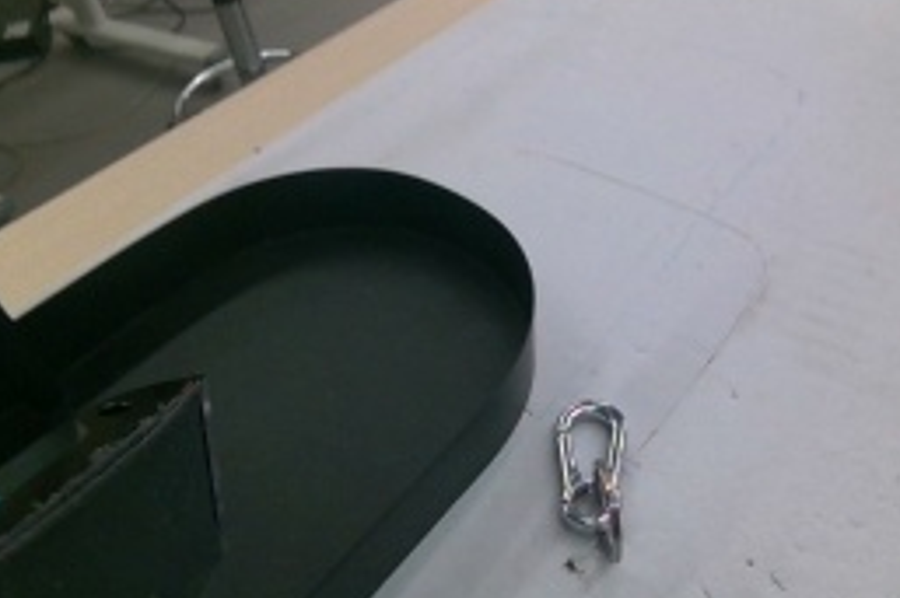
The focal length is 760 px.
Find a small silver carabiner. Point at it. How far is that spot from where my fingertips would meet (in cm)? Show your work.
Where the fingertips would meet: at (569, 417), depth ≈ 11.4 cm
Small silver carabiner: at (593, 515), depth ≈ 23.4 cm
Forward = object depth − fingertip depth = 23.4 − 11.4 = 12.0 cm
Right of the fingertips ≈ 1.8 cm
Down from the fingertips ≈ 3.8 cm
Straight-line distance = √(forward² + right² + down²) = √(12.0² + 1.8² + 3.8²) = 12.7 cm
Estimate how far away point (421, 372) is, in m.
0.272
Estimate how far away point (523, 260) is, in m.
0.269
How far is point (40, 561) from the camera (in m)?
0.056
